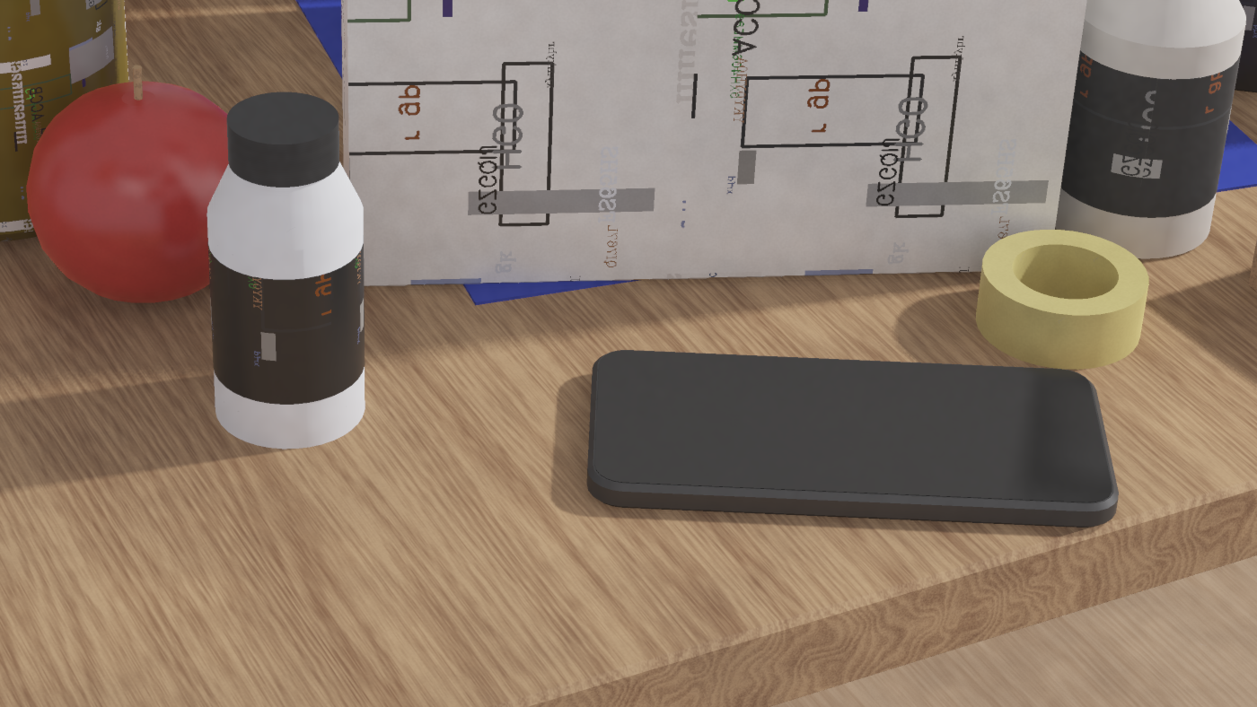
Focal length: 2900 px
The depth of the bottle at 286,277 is 78.1 cm.
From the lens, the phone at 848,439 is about 81.2 cm away.
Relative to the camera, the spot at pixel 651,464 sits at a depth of 79.8 cm.
